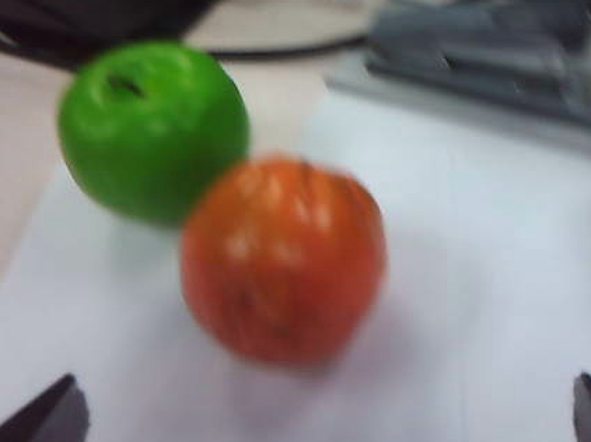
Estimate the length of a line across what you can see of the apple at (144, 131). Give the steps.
Real size: about 8.1 cm
Edge pixels: (85, 193), (214, 59)
Size in the image = sqrt((214 - 85)^2 + (193 - 59)^2) = 186 px
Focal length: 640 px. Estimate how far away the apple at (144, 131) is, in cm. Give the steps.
Depth = focal length * real size / size in the image = 640 * 8.1 / 186 = 27.9 cm
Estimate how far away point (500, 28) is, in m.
0.321
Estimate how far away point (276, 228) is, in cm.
21.3
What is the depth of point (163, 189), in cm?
27.5
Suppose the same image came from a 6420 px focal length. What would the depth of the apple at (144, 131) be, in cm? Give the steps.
Depth = focal length * real size / size in the image = 6420 * 8.1 / 186 = 279.6 cm
